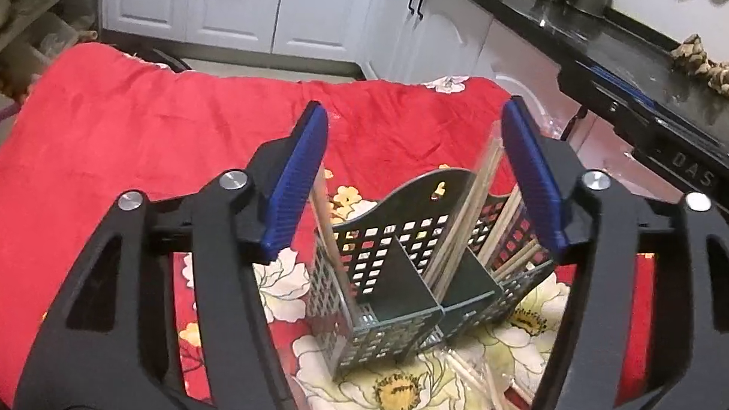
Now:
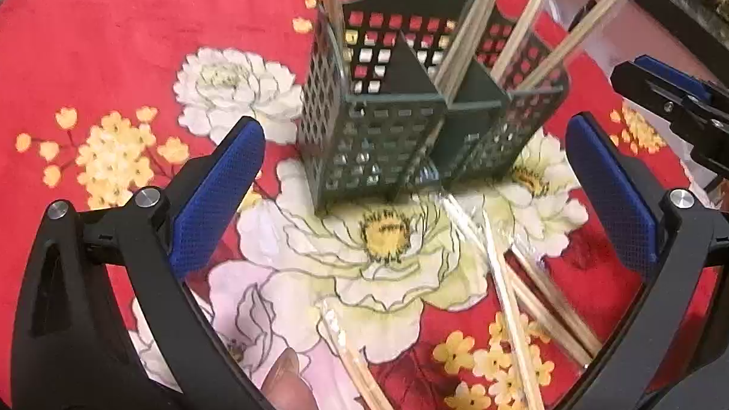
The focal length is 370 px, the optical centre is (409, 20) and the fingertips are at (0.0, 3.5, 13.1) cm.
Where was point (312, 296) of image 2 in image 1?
out of view
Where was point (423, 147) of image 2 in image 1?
[424, 332]
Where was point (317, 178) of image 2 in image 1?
[332, 360]
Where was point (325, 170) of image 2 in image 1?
[339, 358]
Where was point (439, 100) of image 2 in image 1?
[436, 310]
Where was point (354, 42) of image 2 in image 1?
[351, 250]
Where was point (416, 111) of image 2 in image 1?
[415, 319]
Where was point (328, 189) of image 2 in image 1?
[343, 365]
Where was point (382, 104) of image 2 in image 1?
[385, 324]
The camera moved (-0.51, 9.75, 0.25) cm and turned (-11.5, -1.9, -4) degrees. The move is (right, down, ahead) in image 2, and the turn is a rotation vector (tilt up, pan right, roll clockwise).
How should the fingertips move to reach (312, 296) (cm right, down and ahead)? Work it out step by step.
Same point in image 1: out of view, so can't triangulate
Depth by eye ≈ 16.7 cm
Right of the camera ≈ -5.7 cm
Down from the camera ≈ 16.3 cm
Offset = (right, down, depth) − fingertips = (-5.7, 16.3, 16.7) − (0.0, 3.5, 13.1) = (-5.7, 12.8, 3.6) cm
Between the fingers? no
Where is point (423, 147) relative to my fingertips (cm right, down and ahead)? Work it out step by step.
Same point in image 1: (424, 332)
Lens distortion: too large to triangulate
Depth by eye ≈ 23.1 cm
Right of the camera ≈ 0.9 cm
Down from the camera ≈ 8.3 cm
Offset = (right, down, depth) − fingertips = (0.9, 8.3, 23.1) − (0.0, 3.5, 13.1) = (0.9, 4.8, 10.0) cm
Between the fingers? no
